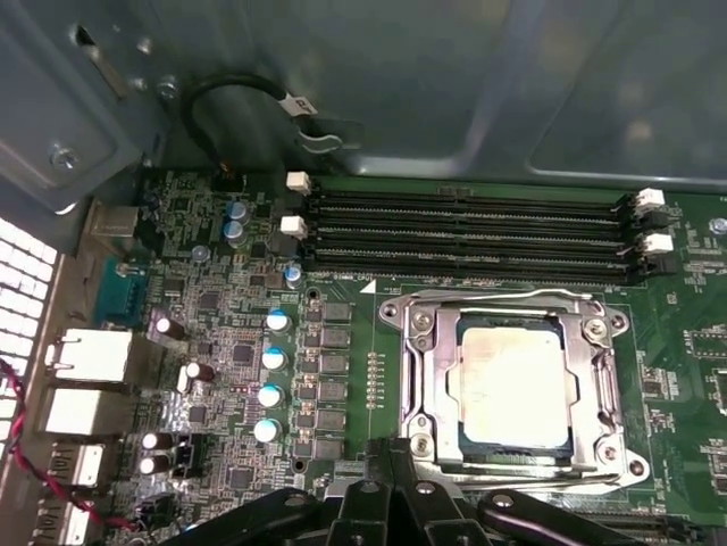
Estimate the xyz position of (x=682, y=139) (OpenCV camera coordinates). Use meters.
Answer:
(0.124, -0.054, 0.173)

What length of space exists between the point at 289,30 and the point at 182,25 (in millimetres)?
32

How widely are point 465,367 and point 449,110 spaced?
0.318 feet

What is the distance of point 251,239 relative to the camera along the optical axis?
0.196m

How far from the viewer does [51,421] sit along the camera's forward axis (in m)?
0.144

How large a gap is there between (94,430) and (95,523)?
3.3cm

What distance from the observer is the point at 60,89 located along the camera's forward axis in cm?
11.7

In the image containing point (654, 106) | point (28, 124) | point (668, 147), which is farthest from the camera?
point (668, 147)

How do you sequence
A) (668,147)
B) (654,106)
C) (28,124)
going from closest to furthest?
(28,124)
(654,106)
(668,147)

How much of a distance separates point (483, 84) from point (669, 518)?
6.61 inches

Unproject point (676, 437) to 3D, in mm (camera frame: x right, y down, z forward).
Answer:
(122, 61, 172)

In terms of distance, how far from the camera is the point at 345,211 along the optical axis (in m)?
0.198

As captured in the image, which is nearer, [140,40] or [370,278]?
[140,40]

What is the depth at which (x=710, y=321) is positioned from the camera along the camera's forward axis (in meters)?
0.187

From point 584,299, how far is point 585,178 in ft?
0.186

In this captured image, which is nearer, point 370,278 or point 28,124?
point 28,124

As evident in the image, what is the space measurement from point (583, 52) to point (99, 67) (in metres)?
0.142

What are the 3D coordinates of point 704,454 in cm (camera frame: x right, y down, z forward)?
(13.1, 6.7, 17.0)

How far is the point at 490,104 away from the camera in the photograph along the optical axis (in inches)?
6.34

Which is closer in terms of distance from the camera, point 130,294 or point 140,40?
point 140,40

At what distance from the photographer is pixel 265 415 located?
0.173m

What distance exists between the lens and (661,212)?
18.3 cm

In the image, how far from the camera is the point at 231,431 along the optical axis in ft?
0.562
